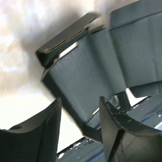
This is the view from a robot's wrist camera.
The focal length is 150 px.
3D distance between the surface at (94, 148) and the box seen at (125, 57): 18.7 cm.
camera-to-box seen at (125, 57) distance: 21.7 cm.
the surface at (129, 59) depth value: 21.9 cm.
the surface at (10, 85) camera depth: 16.3 cm.
